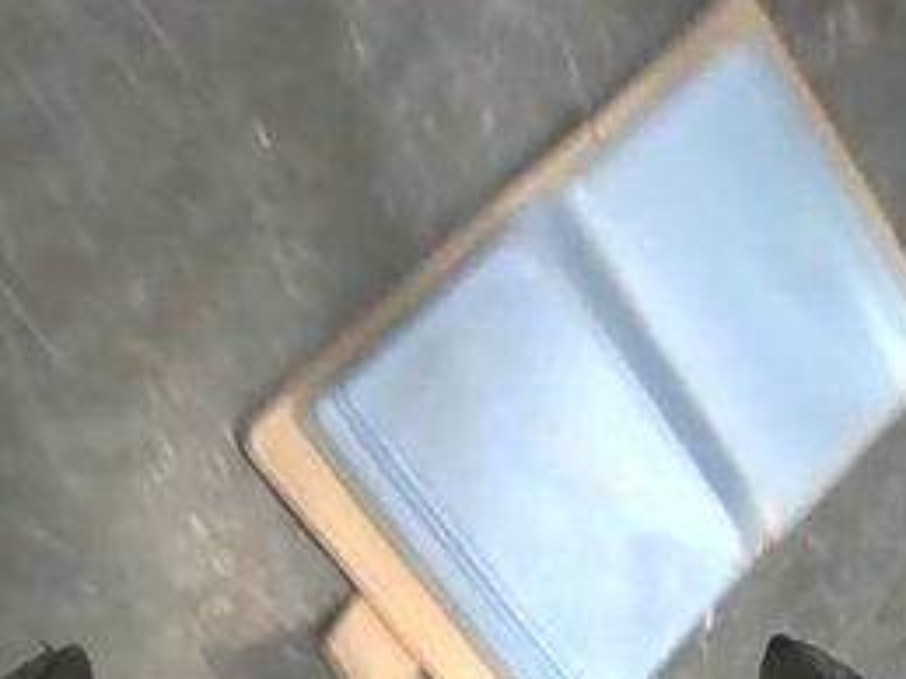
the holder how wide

3.9 inches

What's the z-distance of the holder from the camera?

11.5 inches

